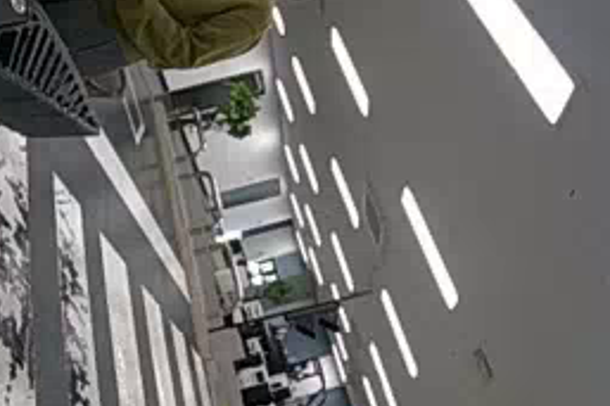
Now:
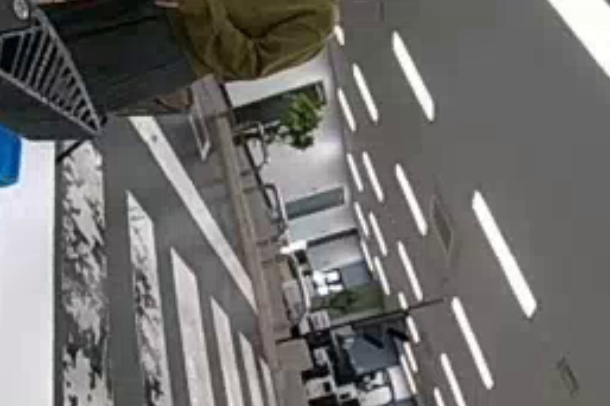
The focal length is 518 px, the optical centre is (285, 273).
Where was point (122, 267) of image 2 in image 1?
[47, 252]
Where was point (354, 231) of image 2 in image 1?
[290, 222]
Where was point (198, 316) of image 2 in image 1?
[128, 305]
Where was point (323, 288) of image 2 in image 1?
[258, 278]
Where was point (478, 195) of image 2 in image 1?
[407, 191]
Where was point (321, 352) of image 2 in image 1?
[254, 342]
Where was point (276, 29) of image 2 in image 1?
[210, 19]
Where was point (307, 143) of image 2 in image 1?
[244, 132]
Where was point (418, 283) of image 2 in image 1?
[350, 274]
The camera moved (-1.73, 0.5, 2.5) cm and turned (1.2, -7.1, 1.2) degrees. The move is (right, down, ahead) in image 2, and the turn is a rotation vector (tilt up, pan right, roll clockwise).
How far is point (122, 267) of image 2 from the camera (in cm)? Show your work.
In image 1: (47, 252)
Lens distortion: small
Without the rotation = (47, 252) rotated by (-1.2, 7.1, -1.2) degrees = (121, 268)
Shift in x = 121 - 122 = -1 px, too small to triangulate
Depth: about 294.0 cm
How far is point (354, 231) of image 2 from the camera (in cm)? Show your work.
In image 1: (290, 222)
Lens distortion: small
Without the rotation = (290, 222) rotated by (-1.2, 7.1, -1.2) degrees = (354, 232)
Shift in y = 232 - 231 = 1 px, too small to triangulate
Depth: about 820.7 cm
